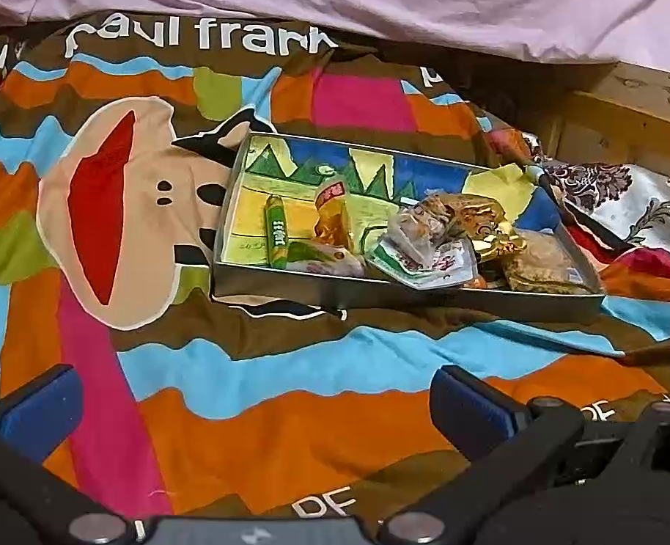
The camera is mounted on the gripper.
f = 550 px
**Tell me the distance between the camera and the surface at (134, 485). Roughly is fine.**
About 204 mm.

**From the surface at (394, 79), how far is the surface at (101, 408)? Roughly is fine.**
Straight line: 625 mm.

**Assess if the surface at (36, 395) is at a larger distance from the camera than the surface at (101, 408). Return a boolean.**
False

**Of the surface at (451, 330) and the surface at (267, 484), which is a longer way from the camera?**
The surface at (451, 330) is the more distant one.

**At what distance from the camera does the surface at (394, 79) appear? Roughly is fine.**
Somewhere near 728 mm.

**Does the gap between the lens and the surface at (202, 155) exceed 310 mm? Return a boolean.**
True

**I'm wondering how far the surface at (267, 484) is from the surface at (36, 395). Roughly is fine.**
Best guess: 165 mm.

